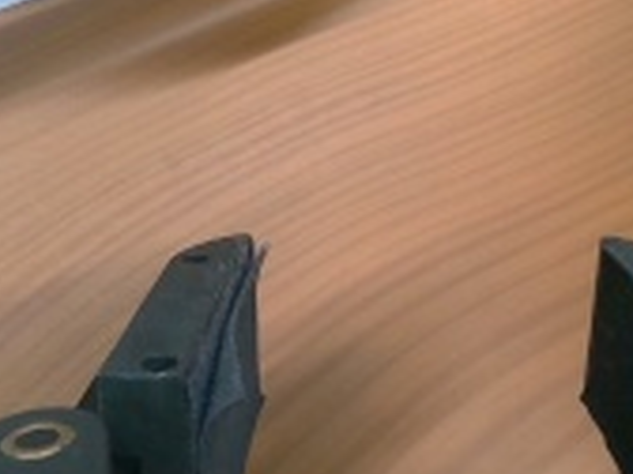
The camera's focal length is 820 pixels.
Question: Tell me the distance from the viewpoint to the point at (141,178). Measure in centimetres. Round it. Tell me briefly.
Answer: Looking through the camera, the point at (141,178) is about 14 cm away.

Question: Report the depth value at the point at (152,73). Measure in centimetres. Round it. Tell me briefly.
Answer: The point at (152,73) sits 14 cm from the camera.

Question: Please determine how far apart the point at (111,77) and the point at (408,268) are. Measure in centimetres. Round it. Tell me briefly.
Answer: Measured point to point, the point at (111,77) and the point at (408,268) are 6 cm apart.

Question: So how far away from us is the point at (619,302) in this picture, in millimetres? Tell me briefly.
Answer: In this image, the depth of the point at (619,302) is roughly 91 mm.

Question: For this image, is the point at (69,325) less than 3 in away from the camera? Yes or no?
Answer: no

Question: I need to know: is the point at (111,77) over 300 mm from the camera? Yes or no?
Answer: no

